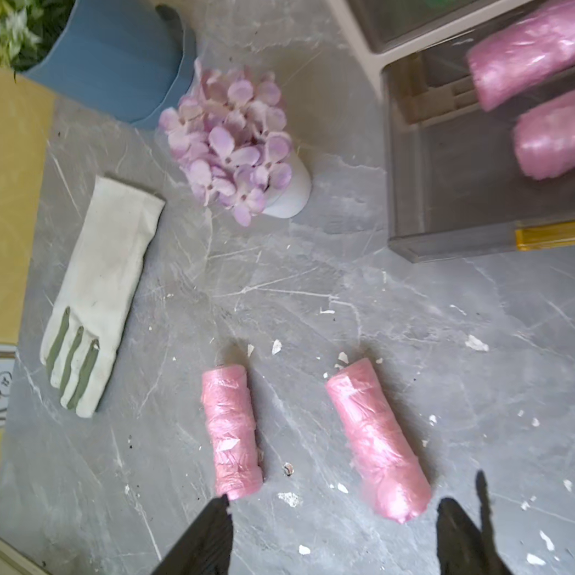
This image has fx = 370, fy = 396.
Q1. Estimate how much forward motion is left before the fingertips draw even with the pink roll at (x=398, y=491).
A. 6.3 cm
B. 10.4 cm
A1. B

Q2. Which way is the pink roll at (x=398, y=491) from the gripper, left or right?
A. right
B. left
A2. A

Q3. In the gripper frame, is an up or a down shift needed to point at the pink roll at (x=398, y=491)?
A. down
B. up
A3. A

